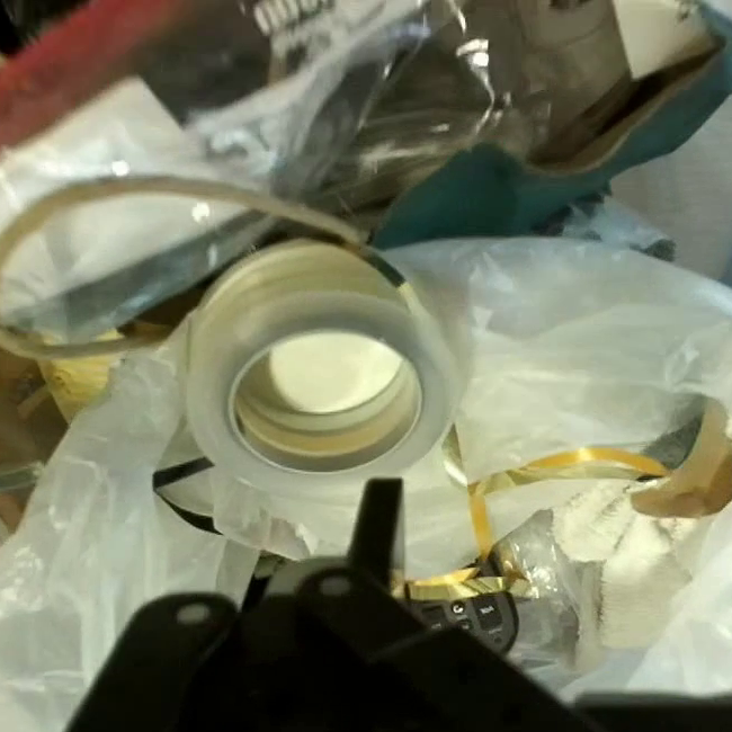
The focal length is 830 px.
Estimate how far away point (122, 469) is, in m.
0.273
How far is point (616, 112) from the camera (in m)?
0.298
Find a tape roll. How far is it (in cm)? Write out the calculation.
Pixel: (321, 364)
Opposite edges: (308, 241), (333, 484)
Apparent span = sqrt((333 - 308)^2 + (484 - 241)^2) = 244 px
Physical span: about 7.5 cm
Depth = focal length * physical span / apparent span = 830 * 7.5 / 244 = 25.5 cm
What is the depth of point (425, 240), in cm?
30.4
